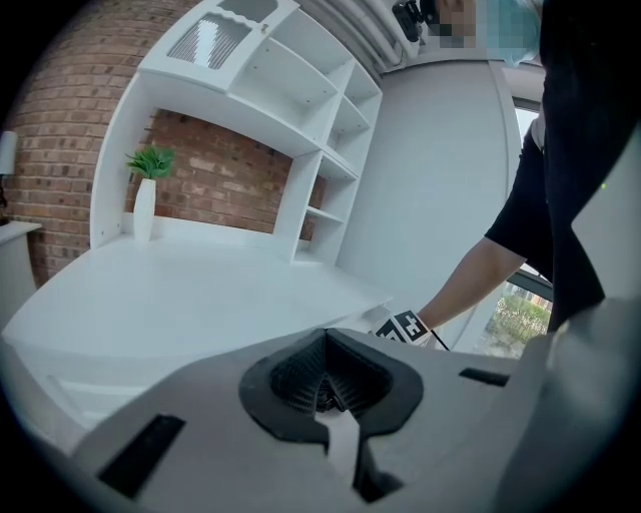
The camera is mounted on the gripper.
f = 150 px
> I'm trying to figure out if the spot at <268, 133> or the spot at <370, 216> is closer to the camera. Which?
The spot at <268, 133>
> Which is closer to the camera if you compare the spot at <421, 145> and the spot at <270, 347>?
The spot at <270, 347>
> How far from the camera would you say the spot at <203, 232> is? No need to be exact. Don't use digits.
Five hundred seventy-four millimetres
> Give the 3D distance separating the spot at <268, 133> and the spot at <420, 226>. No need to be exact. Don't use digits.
Nine hundred forty-one millimetres
